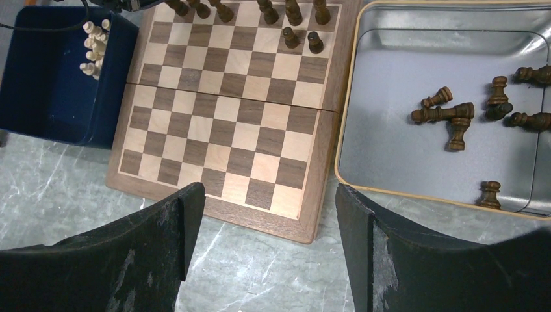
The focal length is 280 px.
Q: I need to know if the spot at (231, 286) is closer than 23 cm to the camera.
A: Nope
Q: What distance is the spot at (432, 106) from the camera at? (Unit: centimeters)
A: 28.9 cm
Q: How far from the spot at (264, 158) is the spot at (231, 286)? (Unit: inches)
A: 6.4 in
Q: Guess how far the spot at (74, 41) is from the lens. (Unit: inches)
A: 17.8 in
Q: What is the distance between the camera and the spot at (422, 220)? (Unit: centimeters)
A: 29.1 cm
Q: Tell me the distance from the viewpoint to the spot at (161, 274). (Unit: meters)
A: 0.099 m
